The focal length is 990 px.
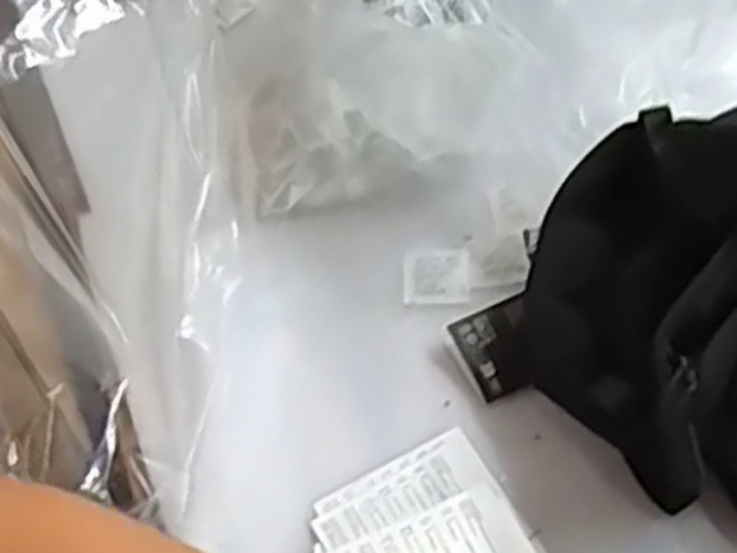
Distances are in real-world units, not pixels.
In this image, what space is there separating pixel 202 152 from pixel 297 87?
12.0 centimetres

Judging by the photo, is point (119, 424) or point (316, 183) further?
point (316, 183)

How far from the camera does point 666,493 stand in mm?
493

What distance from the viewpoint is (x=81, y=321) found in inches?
20.02

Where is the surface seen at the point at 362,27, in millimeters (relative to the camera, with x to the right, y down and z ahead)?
(-4, -156, 619)

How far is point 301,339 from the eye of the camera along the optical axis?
1.999 ft

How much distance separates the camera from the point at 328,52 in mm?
654

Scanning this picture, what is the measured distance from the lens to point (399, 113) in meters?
0.647

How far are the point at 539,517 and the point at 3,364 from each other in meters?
0.279

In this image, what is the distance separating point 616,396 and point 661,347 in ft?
0.152

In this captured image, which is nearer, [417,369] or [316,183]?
[417,369]

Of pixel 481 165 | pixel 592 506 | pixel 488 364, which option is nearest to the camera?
pixel 592 506

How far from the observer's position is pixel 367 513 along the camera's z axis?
517 millimetres

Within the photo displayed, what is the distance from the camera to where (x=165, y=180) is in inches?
22.00

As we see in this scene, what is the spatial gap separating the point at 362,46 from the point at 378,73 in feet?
0.064

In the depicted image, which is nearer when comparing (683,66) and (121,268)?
(121,268)

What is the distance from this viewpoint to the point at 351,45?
0.637 meters

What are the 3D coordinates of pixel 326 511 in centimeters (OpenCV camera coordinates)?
(-2.2, 12.2, 51.7)

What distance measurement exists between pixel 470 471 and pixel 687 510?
0.110 m

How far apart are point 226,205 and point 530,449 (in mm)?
236

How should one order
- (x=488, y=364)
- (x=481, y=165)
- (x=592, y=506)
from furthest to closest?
(x=481, y=165), (x=488, y=364), (x=592, y=506)

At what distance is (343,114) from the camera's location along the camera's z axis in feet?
2.180

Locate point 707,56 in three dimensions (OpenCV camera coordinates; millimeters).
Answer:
(227, -148, 669)
